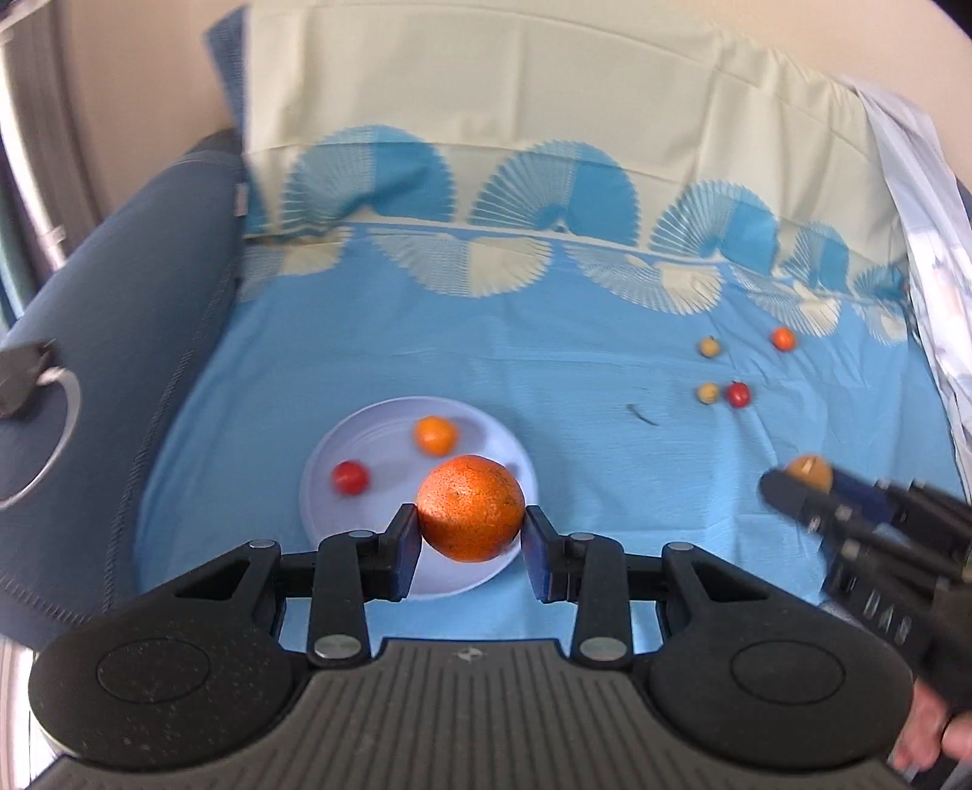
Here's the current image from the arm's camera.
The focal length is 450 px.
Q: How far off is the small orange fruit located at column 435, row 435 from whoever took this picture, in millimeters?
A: 395mm
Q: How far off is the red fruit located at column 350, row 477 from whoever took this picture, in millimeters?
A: 360mm
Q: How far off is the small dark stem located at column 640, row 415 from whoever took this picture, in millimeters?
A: 459mm
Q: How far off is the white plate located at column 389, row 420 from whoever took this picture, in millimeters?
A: 415mm
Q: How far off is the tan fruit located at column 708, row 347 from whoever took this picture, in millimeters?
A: 518mm
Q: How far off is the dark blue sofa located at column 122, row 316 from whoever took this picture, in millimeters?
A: 321mm
